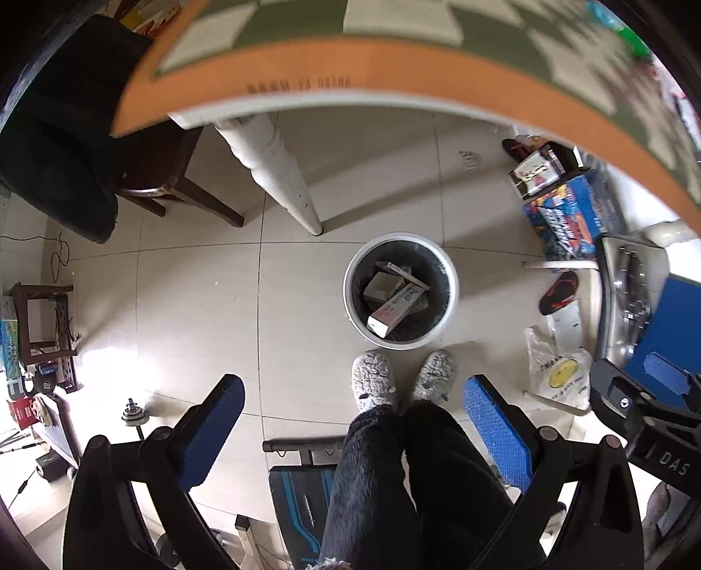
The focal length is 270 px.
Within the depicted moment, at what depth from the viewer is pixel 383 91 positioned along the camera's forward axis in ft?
0.412

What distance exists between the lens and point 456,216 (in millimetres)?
831

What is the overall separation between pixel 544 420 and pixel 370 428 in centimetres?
80.4

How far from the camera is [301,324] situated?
0.843 m

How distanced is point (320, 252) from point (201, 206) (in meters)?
0.398

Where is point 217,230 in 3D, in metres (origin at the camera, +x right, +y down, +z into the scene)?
(-0.482, -0.239, 0.852)

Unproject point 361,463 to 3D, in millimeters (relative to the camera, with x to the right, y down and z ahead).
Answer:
(18, 325, 455)

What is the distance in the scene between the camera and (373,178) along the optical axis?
838mm

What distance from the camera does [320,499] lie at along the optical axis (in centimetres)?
72.6

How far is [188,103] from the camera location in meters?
0.115

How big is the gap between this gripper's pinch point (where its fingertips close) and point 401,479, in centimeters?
42.4

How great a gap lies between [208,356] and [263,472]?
497 mm

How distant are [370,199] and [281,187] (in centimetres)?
48.8

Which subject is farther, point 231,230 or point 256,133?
point 231,230

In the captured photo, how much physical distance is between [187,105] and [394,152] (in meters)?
0.854

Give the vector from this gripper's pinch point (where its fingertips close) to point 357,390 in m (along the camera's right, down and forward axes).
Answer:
(0.016, 0.242, 0.644)

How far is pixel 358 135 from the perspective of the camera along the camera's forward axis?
84.0 cm

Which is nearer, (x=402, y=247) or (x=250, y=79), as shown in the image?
(x=250, y=79)

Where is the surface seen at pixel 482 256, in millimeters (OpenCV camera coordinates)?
(441, -139, 828)

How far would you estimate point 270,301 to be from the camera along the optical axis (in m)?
0.846

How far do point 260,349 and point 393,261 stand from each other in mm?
515

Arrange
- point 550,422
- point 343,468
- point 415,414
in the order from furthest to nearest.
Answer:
point 550,422 → point 415,414 → point 343,468

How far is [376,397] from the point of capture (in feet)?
2.431

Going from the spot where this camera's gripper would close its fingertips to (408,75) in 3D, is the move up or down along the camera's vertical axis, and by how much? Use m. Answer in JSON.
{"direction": "up", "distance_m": 0.163}

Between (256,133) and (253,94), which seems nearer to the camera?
(253,94)

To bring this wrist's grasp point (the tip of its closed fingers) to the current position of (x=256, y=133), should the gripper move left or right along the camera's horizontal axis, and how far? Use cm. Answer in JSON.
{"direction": "left", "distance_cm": 11.3}

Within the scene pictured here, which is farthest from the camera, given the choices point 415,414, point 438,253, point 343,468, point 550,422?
point 550,422
